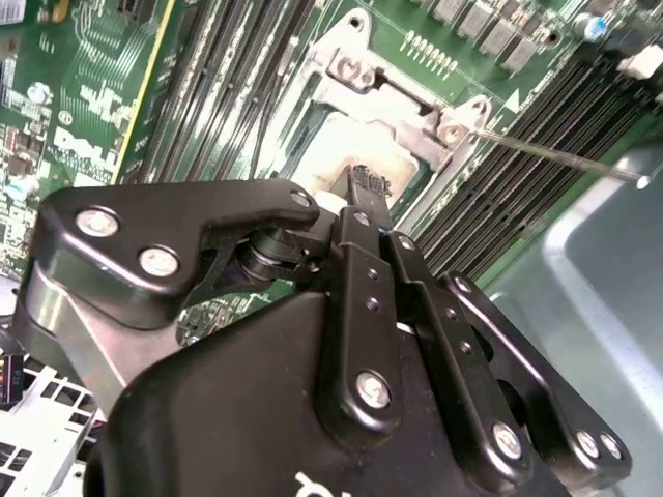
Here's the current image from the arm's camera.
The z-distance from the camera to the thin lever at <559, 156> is 11.6 cm.
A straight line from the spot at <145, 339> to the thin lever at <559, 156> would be 11.5 cm long.
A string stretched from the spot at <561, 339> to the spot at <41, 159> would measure 22.4 cm.
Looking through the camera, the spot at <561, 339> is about 15.5 cm away.
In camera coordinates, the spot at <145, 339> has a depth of 7.1 cm.
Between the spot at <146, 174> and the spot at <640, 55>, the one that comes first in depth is the spot at <640, 55>.
